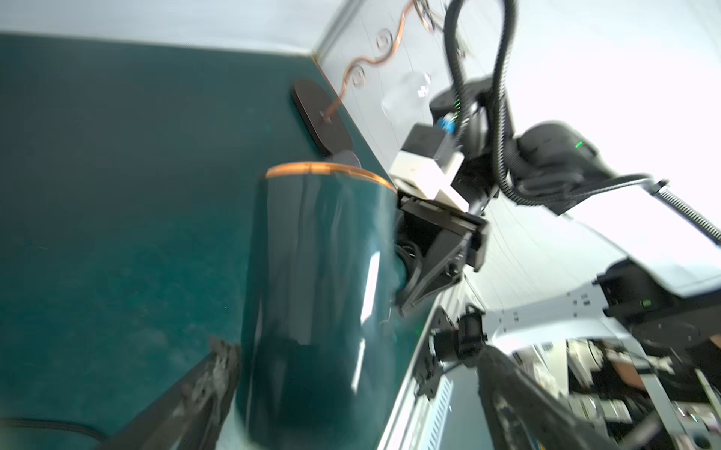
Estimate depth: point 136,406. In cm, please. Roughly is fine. 26 cm
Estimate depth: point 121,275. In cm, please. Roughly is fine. 29 cm
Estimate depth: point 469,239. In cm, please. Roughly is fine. 23 cm
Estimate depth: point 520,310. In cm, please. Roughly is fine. 47 cm
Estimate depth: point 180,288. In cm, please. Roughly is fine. 32 cm
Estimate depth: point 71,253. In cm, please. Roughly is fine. 27 cm
